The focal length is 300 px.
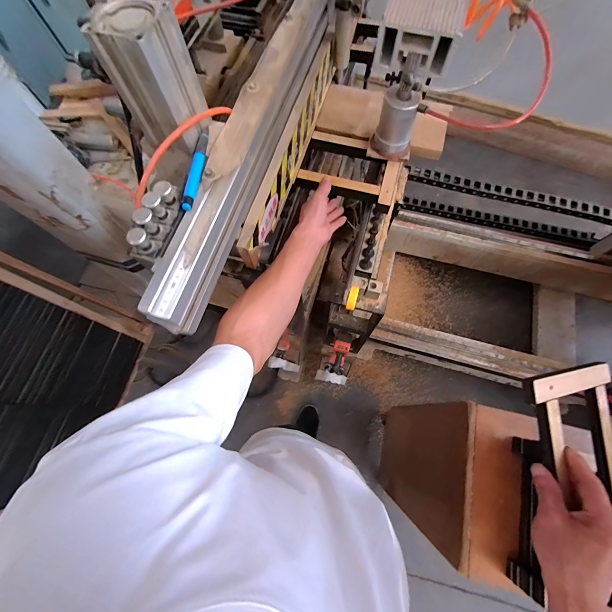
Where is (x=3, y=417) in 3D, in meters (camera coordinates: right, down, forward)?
(-0.528, 0.195, 0.522)

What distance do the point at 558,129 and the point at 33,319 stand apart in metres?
2.819

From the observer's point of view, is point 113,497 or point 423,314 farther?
point 423,314

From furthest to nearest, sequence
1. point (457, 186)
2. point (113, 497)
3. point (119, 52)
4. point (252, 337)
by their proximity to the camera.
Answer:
1. point (457, 186)
2. point (252, 337)
3. point (119, 52)
4. point (113, 497)

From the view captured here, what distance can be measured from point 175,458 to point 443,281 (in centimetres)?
177.2

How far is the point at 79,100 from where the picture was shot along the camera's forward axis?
930 millimetres

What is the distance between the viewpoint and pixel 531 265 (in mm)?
1517

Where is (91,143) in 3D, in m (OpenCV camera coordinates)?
(-0.584, -0.445, 0.811)

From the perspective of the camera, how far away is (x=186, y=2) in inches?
22.81

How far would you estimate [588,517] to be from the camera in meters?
0.299

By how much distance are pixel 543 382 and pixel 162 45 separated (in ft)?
1.819

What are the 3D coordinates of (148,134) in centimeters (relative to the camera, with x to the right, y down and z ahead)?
(-19.4, -21.2, 36.6)

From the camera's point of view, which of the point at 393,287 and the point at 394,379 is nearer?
the point at 394,379

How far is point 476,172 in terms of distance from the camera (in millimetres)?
1989

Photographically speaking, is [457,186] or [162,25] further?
[457,186]

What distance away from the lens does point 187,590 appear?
0.158 meters

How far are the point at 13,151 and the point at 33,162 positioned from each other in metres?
0.038

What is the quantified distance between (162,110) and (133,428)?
0.322m

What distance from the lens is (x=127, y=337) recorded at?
2.630 ft

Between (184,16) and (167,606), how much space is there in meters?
0.842

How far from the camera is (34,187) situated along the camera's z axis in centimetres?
71.6

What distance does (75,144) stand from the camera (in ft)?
2.754

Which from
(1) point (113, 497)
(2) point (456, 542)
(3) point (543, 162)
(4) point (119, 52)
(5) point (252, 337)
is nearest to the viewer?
(1) point (113, 497)
